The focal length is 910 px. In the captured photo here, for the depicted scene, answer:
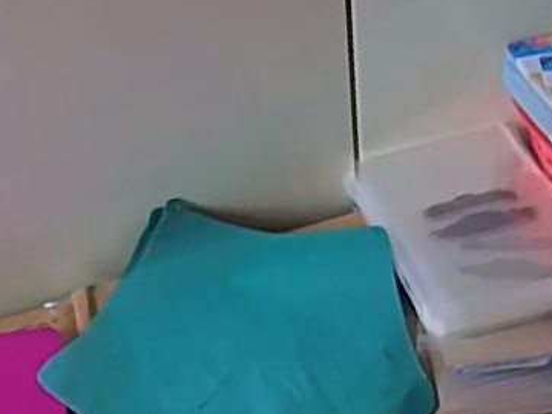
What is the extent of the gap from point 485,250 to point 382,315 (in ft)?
0.298

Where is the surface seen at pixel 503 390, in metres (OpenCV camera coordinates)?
(0.136, 0.109, 0.541)

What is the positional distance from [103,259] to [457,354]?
280 millimetres

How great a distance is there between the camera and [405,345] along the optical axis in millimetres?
566

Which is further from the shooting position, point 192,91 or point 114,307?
point 192,91

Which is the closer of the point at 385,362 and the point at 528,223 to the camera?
the point at 385,362

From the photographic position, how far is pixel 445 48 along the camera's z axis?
69.8 centimetres

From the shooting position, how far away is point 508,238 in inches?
24.97

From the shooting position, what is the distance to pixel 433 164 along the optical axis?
713mm

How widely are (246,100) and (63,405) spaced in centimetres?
29.4

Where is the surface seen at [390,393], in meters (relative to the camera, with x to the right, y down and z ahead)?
(0.068, 0.111, 0.543)

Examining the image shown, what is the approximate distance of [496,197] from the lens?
2.185 ft

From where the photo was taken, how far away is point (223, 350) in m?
0.597

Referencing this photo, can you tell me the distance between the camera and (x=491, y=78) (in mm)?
709

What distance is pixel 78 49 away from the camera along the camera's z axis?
716 millimetres

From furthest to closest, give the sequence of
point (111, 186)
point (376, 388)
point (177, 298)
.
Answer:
1. point (111, 186)
2. point (177, 298)
3. point (376, 388)

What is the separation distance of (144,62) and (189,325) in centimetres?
22.9

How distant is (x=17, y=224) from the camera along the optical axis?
0.681m

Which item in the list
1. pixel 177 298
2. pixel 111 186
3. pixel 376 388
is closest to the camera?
pixel 376 388

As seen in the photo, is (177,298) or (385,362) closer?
(385,362)

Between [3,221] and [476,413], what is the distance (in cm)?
36.6

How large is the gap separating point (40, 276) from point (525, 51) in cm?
39.6

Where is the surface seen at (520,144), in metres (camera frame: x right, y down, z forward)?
(0.192, -0.049, 0.714)
